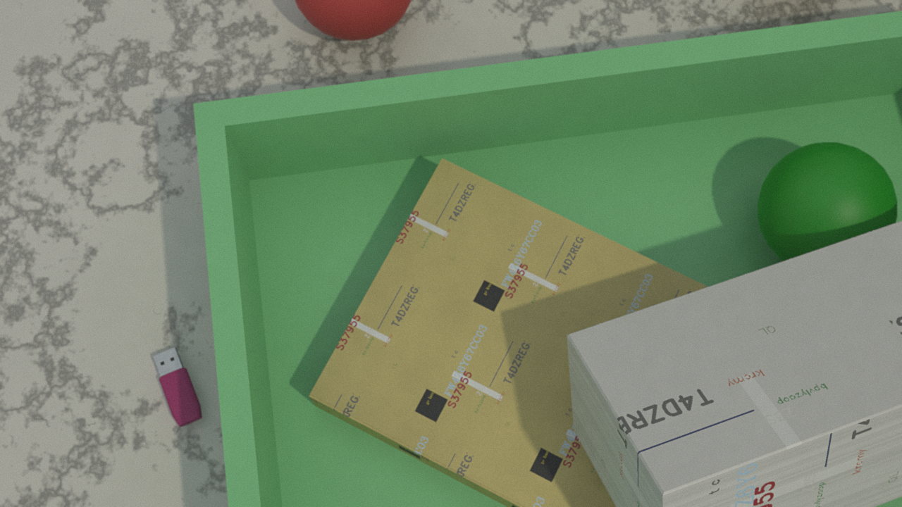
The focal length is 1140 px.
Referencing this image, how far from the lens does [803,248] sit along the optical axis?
1.804 ft

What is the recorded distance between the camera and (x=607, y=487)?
1.678 ft

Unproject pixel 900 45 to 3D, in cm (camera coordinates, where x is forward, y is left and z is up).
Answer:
(56.5, -22.3, 10.3)

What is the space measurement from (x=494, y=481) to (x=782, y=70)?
251mm

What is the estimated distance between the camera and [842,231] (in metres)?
0.54

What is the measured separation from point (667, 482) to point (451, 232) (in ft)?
0.61

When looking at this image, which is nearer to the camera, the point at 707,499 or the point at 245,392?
the point at 707,499

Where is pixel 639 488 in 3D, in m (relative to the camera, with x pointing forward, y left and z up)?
(0.459, -0.076, -0.095)

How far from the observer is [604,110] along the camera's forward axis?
58.8 cm

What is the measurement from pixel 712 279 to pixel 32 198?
363 millimetres

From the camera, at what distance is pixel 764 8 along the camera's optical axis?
0.64 metres

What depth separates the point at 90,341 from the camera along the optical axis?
0.58 meters

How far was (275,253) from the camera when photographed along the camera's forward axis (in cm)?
59.6

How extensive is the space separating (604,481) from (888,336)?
13.7 centimetres

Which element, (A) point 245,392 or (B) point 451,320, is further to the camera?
(B) point 451,320

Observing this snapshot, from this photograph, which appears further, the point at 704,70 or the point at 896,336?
the point at 704,70

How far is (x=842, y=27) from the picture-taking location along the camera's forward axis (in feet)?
1.83
